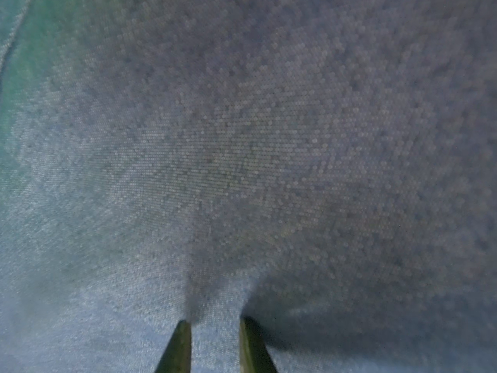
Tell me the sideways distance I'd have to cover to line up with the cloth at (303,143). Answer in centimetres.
2.3cm right
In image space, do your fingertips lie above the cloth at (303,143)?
no
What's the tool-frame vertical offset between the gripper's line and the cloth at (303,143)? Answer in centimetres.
6.7cm up
